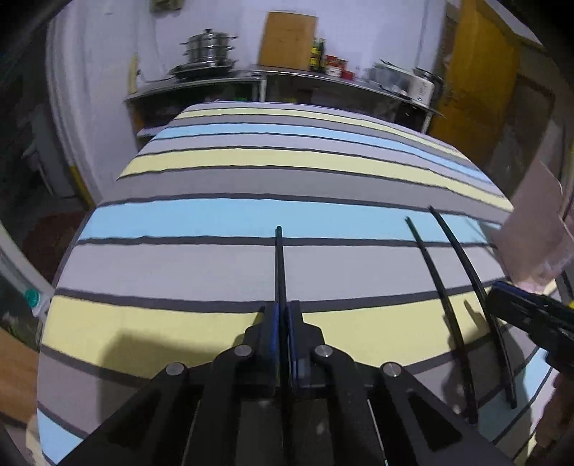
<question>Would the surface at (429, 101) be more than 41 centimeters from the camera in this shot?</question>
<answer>yes</answer>
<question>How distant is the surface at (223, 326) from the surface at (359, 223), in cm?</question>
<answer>approximately 14 centimeters</answer>
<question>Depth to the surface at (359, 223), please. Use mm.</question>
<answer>approximately 183 millimeters</answer>
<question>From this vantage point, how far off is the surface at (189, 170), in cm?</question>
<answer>approximately 21 centimeters</answer>
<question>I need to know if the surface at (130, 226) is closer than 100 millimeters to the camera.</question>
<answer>no</answer>
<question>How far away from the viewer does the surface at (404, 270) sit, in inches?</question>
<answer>approximately 6 inches</answer>
